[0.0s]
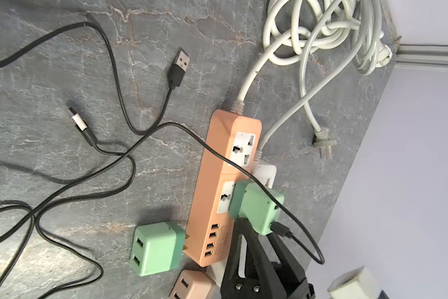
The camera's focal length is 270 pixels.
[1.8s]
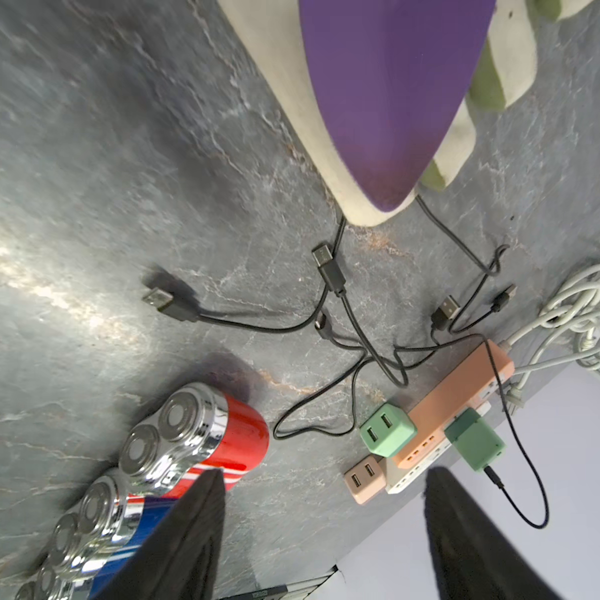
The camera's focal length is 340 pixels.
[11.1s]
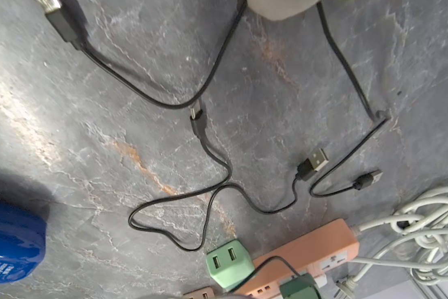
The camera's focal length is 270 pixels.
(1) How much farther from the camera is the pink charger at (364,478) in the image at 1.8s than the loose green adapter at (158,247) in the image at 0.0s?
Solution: 0.113 m
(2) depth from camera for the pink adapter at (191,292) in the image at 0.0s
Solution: 0.316 m
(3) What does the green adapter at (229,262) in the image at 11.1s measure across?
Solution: 0.044 m
